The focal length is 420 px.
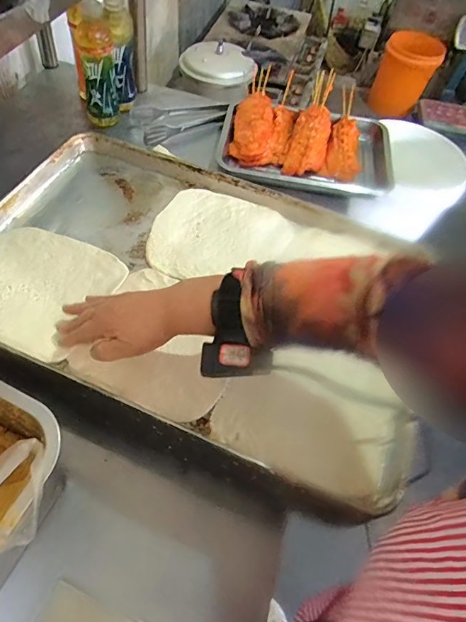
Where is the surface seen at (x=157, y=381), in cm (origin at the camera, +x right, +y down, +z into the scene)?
(-8.8, 8.1, 47.5)

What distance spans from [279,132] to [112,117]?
36.5 cm

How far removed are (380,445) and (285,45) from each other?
84.15 inches

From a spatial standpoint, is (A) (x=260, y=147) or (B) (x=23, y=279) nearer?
(B) (x=23, y=279)

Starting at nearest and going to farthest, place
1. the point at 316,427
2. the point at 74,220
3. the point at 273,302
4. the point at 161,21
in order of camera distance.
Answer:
1. the point at 273,302
2. the point at 316,427
3. the point at 74,220
4. the point at 161,21

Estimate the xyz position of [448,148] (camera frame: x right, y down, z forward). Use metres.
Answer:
(0.598, -0.453, 1.225)

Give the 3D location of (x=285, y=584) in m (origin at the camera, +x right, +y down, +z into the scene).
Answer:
(0.138, 0.743, 1.143)

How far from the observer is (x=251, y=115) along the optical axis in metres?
0.891

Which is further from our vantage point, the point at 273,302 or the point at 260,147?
the point at 260,147

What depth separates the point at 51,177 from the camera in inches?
24.98

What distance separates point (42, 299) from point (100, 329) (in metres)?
0.151

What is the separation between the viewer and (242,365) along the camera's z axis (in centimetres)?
40.2

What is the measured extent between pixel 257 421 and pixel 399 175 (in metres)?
1.192

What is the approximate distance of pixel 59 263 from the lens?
1.815 ft

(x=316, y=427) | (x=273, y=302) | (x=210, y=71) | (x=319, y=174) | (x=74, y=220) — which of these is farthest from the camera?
(x=210, y=71)

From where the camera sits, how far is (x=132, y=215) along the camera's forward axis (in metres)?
0.631

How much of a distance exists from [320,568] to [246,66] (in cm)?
162.4

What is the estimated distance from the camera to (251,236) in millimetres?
635

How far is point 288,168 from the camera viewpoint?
0.869 metres

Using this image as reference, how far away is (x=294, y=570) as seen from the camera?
1158 mm

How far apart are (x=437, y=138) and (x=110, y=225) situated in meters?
0.996

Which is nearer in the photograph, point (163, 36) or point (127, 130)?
point (127, 130)

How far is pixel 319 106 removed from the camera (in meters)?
0.909
